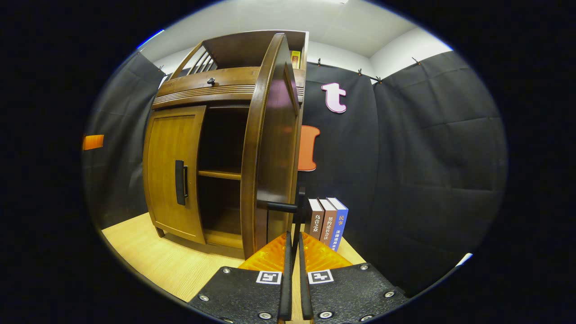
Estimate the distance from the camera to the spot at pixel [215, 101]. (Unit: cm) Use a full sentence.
From the lens, the spot at pixel [215, 101] is about 36.5 cm away.

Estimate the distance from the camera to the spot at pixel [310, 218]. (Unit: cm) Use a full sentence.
From the lens, the spot at pixel [310, 218] is about 49.1 cm away.

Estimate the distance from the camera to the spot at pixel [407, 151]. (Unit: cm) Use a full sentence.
From the lens, the spot at pixel [407, 151] is about 70.9 cm away.

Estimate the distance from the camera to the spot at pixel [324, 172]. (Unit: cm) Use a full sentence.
From the lens, the spot at pixel [324, 172] is about 95.8 cm away.

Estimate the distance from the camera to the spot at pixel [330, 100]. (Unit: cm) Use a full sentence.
From the lens, the spot at pixel [330, 100] is about 94.4 cm away.

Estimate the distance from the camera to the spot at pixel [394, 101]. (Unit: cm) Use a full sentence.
From the lens, the spot at pixel [394, 101] is about 79.5 cm away.

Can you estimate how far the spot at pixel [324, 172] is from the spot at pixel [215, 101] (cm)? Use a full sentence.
The vector from the spot at pixel [215, 101] to the spot at pixel [324, 172] has a length of 80.5 cm.

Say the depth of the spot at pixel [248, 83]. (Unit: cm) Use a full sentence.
The estimated depth of the spot at pixel [248, 83] from the camera is 36.8 cm.

